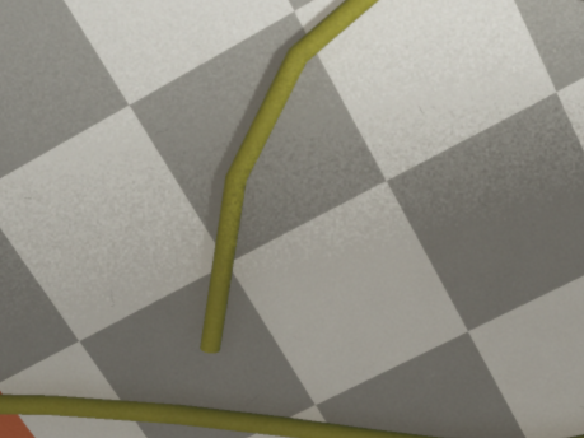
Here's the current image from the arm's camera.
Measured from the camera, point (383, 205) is 0.24m away.
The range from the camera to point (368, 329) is 0.25m.
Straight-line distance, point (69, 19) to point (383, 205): 0.11m.
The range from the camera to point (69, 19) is 0.23m.
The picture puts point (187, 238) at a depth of 0.25m.
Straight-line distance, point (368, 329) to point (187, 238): 0.07m.
